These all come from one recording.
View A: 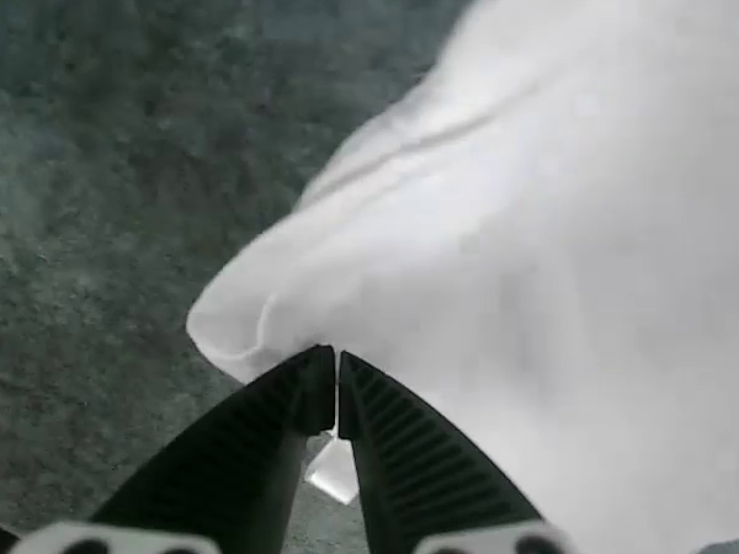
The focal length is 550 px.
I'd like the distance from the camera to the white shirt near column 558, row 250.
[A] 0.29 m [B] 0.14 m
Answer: [B] 0.14 m
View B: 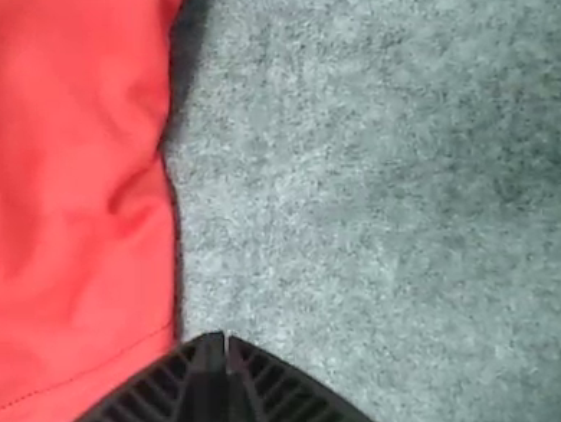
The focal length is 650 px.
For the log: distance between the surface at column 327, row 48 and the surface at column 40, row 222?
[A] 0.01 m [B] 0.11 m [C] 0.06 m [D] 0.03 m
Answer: [B] 0.11 m
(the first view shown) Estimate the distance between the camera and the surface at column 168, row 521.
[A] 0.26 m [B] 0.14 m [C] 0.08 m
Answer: [C] 0.08 m
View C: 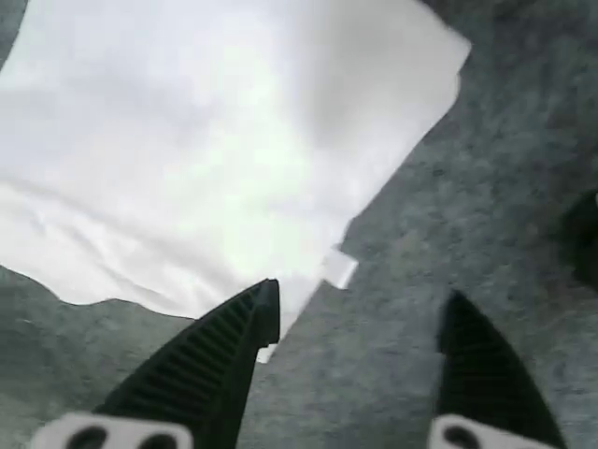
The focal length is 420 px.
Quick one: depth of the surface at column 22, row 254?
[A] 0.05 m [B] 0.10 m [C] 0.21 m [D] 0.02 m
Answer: [C] 0.21 m
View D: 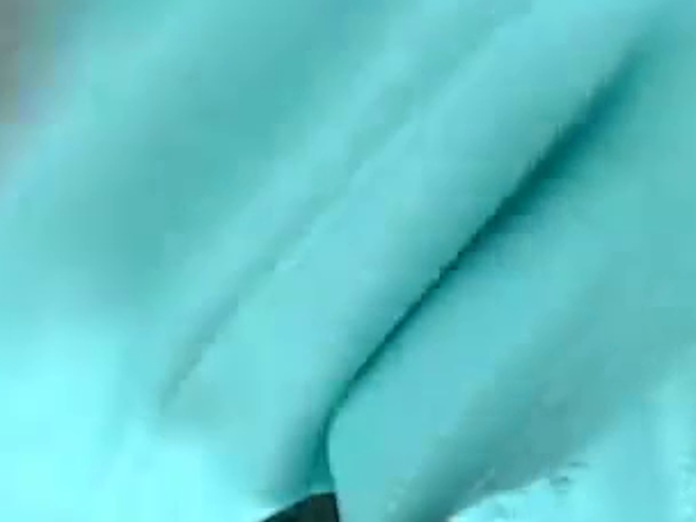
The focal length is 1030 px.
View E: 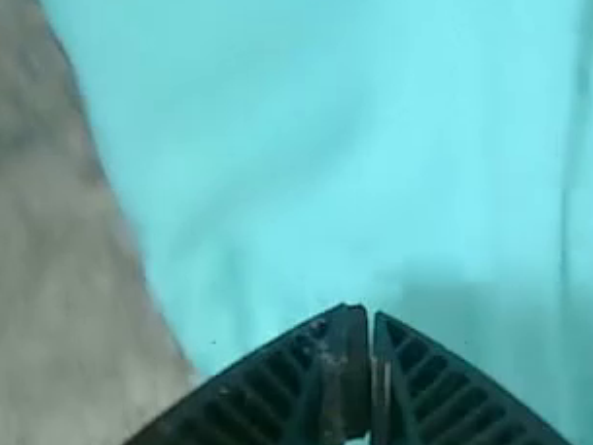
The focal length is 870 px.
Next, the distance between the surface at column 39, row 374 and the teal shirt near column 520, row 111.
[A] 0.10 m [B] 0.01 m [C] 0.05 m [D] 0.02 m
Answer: [A] 0.10 m
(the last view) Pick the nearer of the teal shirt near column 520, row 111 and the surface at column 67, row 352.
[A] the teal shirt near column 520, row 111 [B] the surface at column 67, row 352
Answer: [A] the teal shirt near column 520, row 111
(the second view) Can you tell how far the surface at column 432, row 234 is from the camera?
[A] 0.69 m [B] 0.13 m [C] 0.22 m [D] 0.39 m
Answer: [C] 0.22 m
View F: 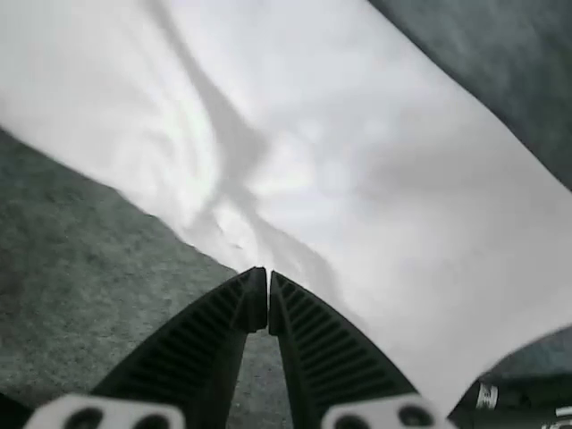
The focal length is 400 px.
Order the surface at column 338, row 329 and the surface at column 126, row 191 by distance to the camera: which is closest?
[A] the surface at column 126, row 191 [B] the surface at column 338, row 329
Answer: [B] the surface at column 338, row 329
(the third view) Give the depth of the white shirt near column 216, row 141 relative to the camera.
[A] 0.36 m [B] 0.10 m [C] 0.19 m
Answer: [C] 0.19 m
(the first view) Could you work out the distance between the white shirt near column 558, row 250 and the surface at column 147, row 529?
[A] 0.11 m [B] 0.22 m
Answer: [A] 0.11 m
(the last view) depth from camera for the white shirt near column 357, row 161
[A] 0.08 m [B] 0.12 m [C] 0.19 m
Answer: [C] 0.19 m
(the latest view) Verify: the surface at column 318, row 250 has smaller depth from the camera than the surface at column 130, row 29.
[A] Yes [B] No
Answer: [B] No
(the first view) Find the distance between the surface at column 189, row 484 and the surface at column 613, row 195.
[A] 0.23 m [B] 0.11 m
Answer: [B] 0.11 m
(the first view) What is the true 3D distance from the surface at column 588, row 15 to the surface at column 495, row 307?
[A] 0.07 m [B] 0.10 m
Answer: [A] 0.07 m
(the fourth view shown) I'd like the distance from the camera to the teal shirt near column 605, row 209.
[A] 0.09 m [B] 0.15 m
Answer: [B] 0.15 m
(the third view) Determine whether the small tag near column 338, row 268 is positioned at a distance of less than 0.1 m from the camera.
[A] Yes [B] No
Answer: [B] No
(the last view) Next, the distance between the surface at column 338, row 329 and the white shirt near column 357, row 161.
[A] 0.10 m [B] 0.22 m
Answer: [A] 0.10 m
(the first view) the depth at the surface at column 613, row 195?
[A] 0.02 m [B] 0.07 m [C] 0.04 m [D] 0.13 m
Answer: [D] 0.13 m
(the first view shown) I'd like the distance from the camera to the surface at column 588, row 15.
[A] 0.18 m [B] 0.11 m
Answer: [B] 0.11 m
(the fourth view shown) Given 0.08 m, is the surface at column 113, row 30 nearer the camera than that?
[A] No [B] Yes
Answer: [A] No
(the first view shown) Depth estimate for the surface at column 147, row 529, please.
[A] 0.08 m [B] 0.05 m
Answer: [A] 0.08 m
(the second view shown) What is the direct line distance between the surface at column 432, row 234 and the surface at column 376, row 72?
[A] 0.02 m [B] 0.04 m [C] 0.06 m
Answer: [C] 0.06 m
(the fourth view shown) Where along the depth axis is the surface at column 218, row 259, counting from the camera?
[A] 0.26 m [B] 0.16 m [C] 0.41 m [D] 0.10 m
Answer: [B] 0.16 m
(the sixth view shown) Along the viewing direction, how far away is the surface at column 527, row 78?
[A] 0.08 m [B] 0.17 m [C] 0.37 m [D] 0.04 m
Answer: [B] 0.17 m
